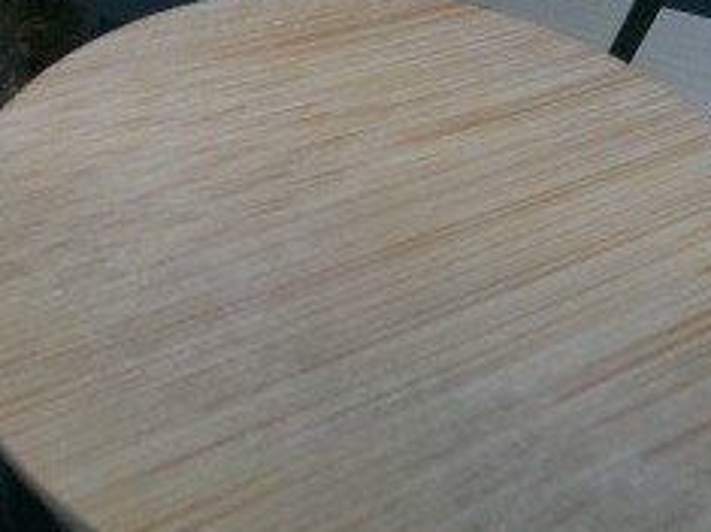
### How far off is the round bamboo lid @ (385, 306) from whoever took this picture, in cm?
6.4 cm

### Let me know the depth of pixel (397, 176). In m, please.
0.076 m

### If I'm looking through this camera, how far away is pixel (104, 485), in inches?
1.9 in

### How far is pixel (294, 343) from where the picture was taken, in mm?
60 mm

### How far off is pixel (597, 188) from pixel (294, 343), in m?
0.041 m

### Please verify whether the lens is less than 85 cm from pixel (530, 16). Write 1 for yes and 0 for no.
1

